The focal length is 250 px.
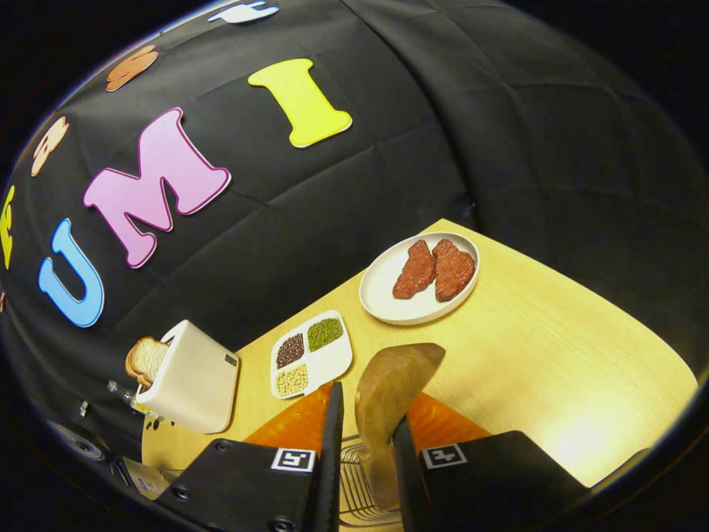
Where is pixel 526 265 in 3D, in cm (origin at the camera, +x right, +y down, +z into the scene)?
(24.4, -0.3, 29.2)

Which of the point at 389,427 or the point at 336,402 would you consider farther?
the point at 336,402

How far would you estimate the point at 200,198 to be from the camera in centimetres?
46.7

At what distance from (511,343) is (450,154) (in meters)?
0.672

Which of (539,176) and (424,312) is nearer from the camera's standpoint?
(424,312)

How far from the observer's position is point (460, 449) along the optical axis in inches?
2.20

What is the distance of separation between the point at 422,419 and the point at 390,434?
0.016 metres

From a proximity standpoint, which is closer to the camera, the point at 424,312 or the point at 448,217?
the point at 424,312

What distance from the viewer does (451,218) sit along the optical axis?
2.424 feet

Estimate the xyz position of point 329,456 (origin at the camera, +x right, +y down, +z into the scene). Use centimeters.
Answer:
(-1.0, 7.7, 6.4)

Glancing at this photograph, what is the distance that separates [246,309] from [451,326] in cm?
50.2

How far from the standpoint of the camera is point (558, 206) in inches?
21.24

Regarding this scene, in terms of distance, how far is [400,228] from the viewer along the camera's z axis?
0.681 meters

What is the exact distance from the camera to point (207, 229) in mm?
496

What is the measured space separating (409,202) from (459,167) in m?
0.240

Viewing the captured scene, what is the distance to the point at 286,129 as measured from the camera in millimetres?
488

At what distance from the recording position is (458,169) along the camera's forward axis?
27.27 inches

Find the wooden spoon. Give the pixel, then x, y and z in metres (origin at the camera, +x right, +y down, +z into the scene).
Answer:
(392,402), at (0.017, 0.070, 0.096)

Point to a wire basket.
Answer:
(354, 487)
